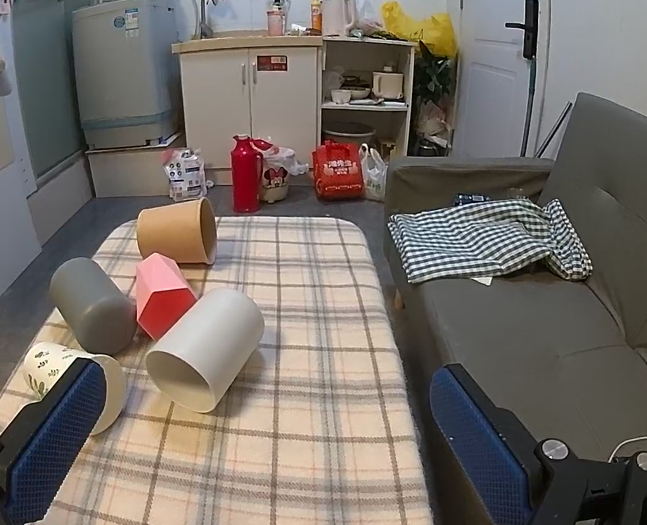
For this image, determine the depth of the pink cup located at 161,294. (in m) Round it. Answer: It's 0.35 m away.
What distance is point 474,45 from the camera at (m)? Round it. Answer: Around 1.72 m.
Compared with point 7,131, is the plain white cup located at 207,347 closer to the camera? Yes or no? Answer: yes
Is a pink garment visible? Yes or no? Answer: no
Can the camera see the checked cloth right now? Yes or no? Answer: yes
Between point 454,277 and point 353,425, what's the distance (m)? Round it. Answer: That's roughly 0.62 m.
